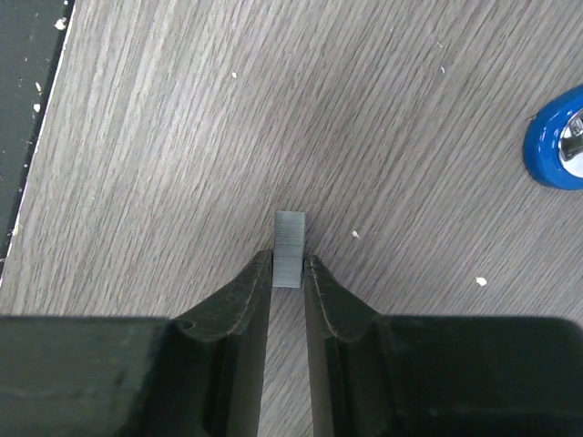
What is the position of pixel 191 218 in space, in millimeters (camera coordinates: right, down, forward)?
(-41, 0, 145)

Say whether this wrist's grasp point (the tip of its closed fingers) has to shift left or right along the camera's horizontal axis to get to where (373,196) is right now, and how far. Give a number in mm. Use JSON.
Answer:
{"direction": "right", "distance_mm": 35}

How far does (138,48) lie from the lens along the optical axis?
12.4 cm

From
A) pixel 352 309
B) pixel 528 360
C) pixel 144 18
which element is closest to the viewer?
pixel 528 360

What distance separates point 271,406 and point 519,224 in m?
0.144

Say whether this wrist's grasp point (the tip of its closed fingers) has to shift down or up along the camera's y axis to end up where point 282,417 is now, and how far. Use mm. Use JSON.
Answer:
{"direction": "down", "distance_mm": 84}

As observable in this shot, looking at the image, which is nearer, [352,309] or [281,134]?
[352,309]

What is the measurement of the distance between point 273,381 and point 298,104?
0.130m

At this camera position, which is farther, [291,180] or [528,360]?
[291,180]

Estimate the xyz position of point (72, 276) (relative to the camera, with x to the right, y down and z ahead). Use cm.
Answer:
(-9.5, 2.5, 15.3)

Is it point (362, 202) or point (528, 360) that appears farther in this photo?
point (362, 202)

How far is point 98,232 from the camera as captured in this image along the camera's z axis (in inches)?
5.77

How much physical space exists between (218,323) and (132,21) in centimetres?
10.9

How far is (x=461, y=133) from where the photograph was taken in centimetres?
13.6

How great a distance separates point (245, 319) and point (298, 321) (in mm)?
87

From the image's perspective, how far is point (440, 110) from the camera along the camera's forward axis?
0.133 meters

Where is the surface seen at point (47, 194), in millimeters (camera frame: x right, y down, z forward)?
(-98, -9, 141)

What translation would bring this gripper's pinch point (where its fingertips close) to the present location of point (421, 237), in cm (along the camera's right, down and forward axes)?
(5.7, -1.0, 0.1)

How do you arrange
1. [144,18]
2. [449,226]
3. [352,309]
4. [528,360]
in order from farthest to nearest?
[449,226], [144,18], [352,309], [528,360]

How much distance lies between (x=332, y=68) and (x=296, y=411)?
161 mm

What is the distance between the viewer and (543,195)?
5.70 inches

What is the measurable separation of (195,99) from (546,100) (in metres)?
0.131

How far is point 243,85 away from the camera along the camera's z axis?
12.9cm

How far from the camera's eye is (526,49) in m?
0.127

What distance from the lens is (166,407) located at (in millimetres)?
37

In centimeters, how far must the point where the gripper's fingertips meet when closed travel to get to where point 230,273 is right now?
2.5

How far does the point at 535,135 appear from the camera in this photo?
132 mm
